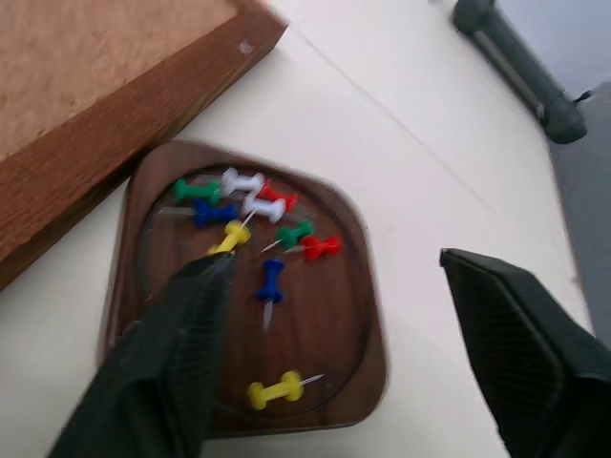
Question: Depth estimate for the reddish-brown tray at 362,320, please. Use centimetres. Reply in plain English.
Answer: The z-distance from the camera to the reddish-brown tray at 362,320 is 14.7 cm.

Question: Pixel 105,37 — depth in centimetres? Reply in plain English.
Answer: Pixel 105,37 appears at a camera distance of 12.6 cm.

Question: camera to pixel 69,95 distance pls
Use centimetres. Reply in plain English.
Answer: From the viewpoint of this photo, pixel 69,95 is 10.9 cm away.

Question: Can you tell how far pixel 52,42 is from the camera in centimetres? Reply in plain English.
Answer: From the look of it, pixel 52,42 is 11.4 cm from the camera.

